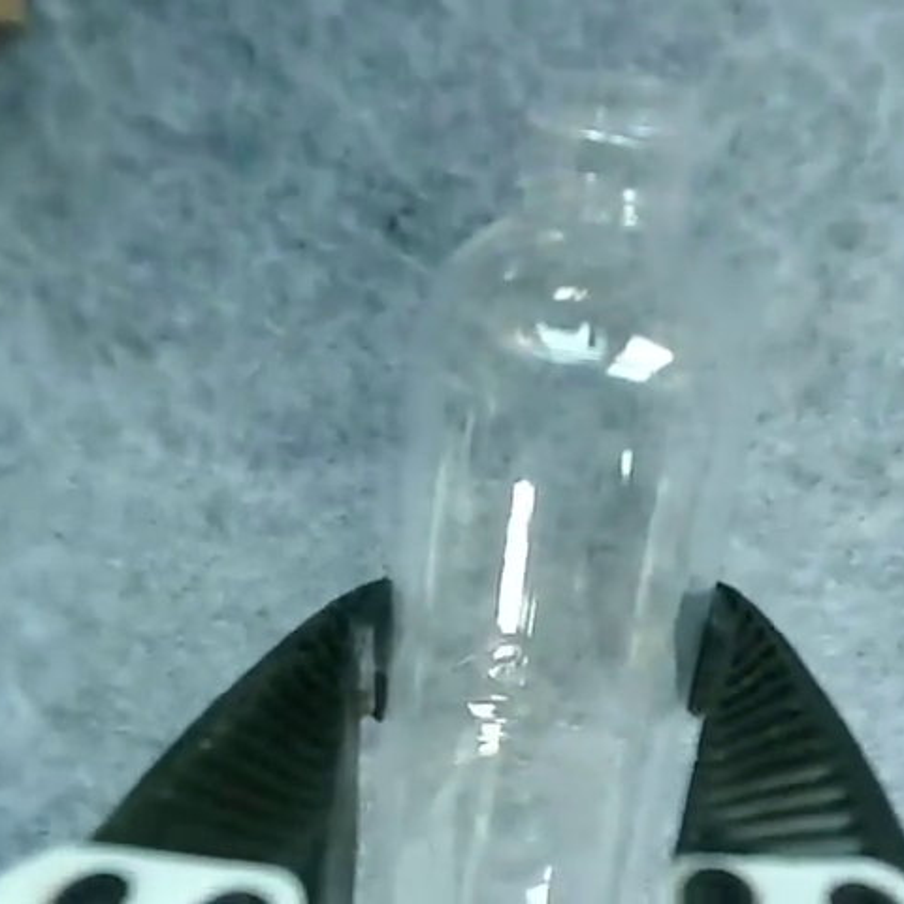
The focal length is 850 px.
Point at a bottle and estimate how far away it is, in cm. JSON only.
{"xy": [575, 422], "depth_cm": 11.9}
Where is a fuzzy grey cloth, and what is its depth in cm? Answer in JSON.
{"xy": [183, 211], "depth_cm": 11.4}
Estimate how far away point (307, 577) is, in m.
0.139
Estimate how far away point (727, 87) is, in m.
0.104
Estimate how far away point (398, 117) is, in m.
0.108
